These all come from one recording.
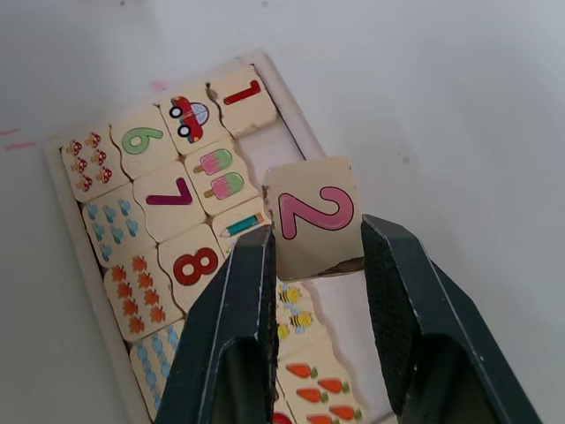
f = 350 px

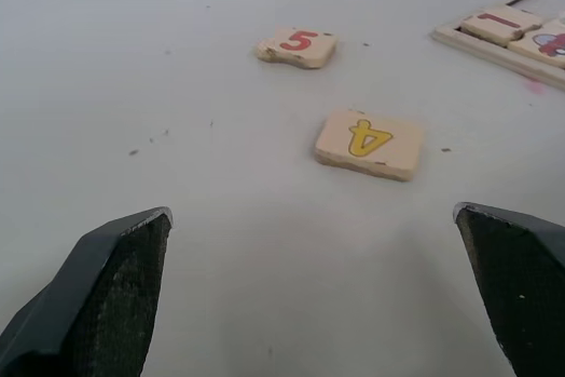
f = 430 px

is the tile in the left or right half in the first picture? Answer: Left
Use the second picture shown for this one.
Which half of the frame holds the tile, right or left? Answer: Right
